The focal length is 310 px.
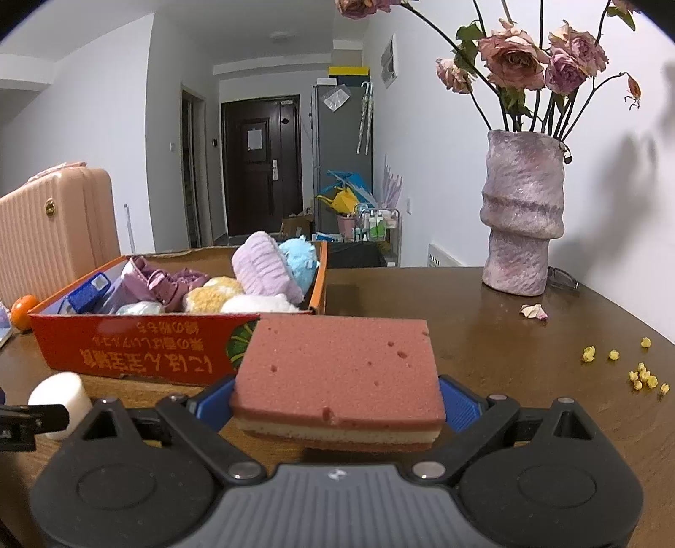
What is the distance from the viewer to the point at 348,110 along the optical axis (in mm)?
2487

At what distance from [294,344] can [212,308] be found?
0.508ft

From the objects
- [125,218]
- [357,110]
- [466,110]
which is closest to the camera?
[466,110]

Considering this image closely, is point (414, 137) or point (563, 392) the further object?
point (414, 137)

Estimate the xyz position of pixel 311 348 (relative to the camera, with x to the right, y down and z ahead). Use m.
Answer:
(-0.013, 0.021, 0.147)

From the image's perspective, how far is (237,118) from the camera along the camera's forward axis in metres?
3.874

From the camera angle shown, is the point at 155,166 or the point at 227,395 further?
the point at 155,166

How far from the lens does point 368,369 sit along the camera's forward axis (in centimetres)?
13.8

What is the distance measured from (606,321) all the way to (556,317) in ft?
0.320

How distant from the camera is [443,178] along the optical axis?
1190mm

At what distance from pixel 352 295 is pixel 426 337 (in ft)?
0.888

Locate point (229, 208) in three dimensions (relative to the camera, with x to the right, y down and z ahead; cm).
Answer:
(-165.1, -145.6, 442.8)

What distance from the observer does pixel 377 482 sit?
0.052 metres

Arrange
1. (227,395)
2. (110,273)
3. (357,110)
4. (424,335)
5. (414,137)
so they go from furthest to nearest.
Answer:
(357,110) → (414,137) → (110,273) → (424,335) → (227,395)

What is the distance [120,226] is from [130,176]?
468 mm

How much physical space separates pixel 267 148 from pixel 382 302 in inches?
177.29

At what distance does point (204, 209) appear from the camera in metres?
3.506

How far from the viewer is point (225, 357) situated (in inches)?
8.96

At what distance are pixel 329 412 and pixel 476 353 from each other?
21.5cm

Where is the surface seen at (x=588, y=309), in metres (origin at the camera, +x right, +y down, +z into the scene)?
(0.378, 0.007, 0.365)

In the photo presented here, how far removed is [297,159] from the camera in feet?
13.909

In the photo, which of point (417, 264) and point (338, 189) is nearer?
point (417, 264)

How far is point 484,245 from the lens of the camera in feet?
3.010
